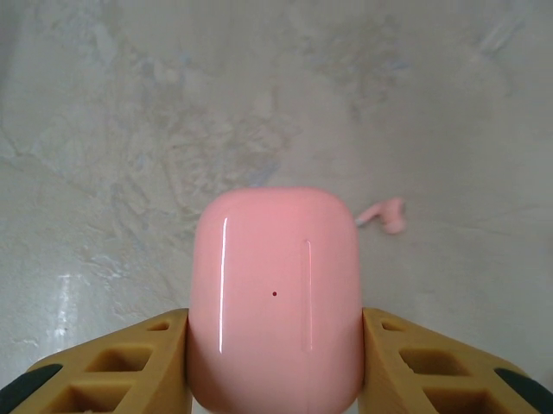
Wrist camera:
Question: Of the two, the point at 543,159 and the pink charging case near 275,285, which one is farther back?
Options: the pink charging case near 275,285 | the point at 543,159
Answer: the point at 543,159

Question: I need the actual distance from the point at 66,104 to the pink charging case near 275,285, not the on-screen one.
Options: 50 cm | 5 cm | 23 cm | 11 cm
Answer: 23 cm

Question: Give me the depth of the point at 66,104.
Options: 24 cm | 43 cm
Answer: 24 cm

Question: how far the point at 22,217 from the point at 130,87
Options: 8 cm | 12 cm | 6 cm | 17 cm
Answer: 12 cm

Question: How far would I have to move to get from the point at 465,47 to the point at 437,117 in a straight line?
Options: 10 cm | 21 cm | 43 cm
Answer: 10 cm

